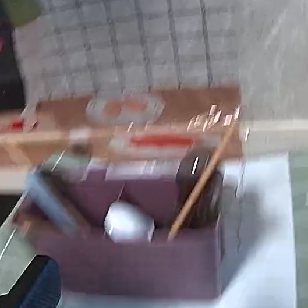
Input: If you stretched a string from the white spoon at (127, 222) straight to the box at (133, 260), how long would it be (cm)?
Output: Approximately 3 cm.
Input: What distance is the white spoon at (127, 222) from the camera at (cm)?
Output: The white spoon at (127, 222) sits about 31 cm away.
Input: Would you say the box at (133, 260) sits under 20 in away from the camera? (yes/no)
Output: Yes
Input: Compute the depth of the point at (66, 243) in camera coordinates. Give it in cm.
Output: It's 31 cm away.
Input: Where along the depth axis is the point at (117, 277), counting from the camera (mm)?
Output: About 322 mm.
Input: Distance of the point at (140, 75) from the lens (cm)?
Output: 48 cm or so.
